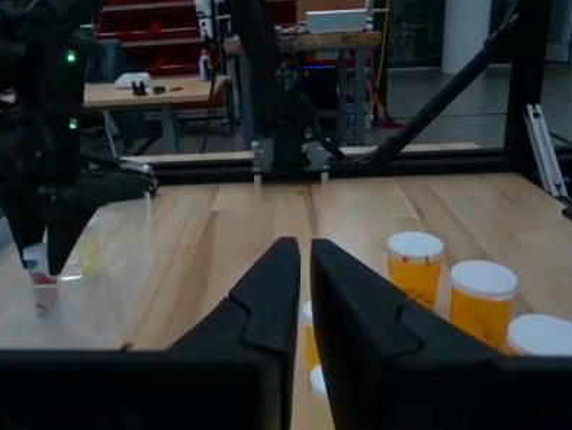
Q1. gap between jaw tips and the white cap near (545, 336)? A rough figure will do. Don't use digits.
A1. twenty-five centimetres

